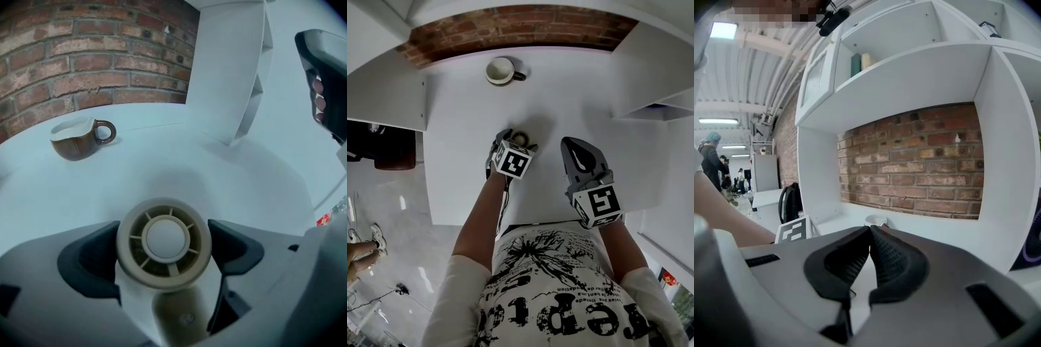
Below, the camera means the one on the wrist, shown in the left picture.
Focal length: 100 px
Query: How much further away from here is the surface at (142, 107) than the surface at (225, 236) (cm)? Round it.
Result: approximately 21 centimetres
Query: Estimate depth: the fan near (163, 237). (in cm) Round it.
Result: approximately 7 centimetres
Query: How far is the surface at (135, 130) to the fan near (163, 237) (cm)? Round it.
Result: approximately 32 centimetres
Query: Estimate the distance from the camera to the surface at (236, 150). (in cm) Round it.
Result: approximately 33 centimetres
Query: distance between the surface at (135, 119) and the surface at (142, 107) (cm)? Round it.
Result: approximately 4 centimetres
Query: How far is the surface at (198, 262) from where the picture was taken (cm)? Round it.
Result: approximately 7 centimetres
